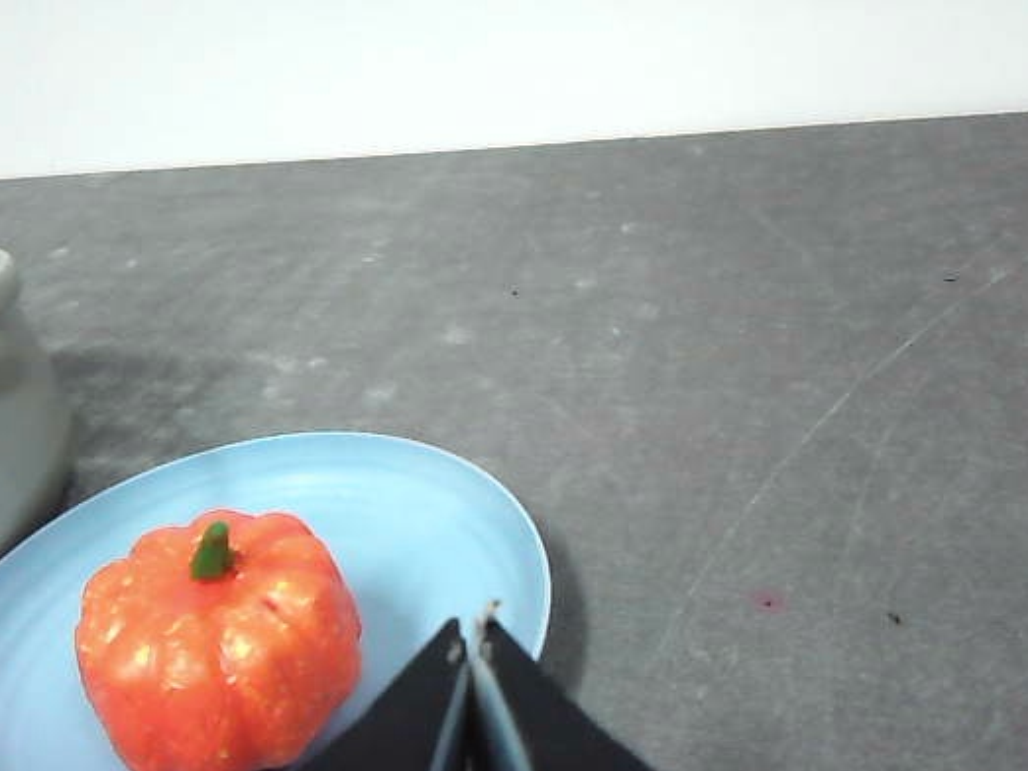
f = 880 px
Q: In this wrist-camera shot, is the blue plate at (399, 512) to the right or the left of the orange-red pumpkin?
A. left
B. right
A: B.
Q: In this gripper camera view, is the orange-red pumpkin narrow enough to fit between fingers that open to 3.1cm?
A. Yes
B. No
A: B.
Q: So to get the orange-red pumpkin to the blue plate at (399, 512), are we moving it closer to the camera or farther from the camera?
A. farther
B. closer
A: A.
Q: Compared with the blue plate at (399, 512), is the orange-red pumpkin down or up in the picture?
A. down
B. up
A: A.
